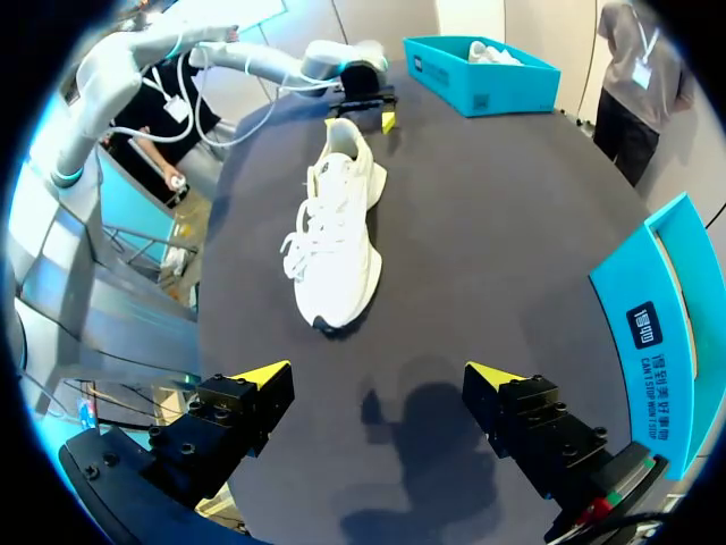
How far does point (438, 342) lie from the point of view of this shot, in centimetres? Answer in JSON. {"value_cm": 26.9}
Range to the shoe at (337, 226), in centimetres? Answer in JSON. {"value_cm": 26.7}
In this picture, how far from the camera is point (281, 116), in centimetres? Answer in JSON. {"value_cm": 59.4}
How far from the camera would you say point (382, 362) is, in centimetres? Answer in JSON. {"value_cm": 27.3}
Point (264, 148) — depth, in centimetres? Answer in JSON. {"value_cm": 52.3}
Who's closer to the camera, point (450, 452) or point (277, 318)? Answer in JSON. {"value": "point (450, 452)"}
